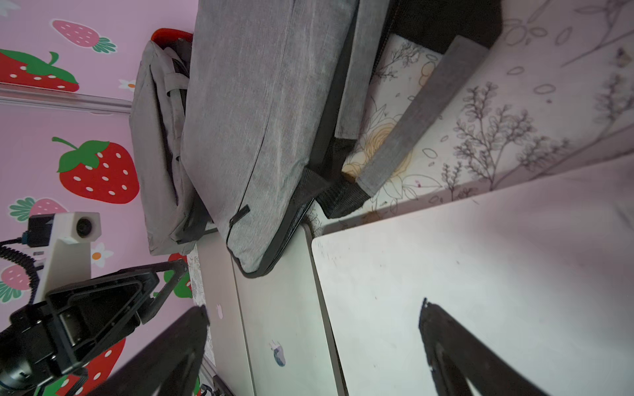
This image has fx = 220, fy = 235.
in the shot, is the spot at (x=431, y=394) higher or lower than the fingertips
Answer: Lower
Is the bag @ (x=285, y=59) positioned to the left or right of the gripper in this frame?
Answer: Left
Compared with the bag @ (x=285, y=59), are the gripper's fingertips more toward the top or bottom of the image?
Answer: Bottom
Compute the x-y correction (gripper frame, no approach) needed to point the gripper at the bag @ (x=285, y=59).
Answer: 2.6 cm to the left, then 9.9 cm up
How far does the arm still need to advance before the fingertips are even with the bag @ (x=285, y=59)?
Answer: 15.9 cm
